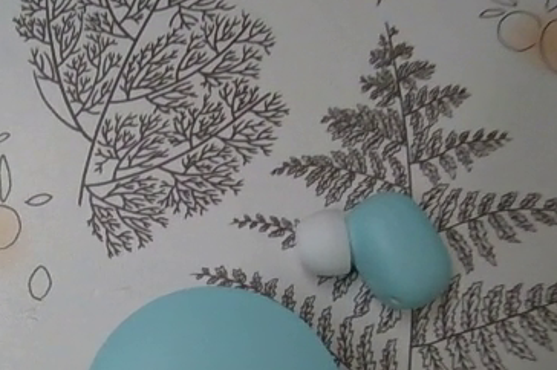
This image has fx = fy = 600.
Looking at the picture, what's the actual width of the earbud seen at x=384, y=237? Approx. 2.2 cm
Looking at this photo, what's the depth of the earbud seen at x=384, y=237? Approx. 10.3 cm
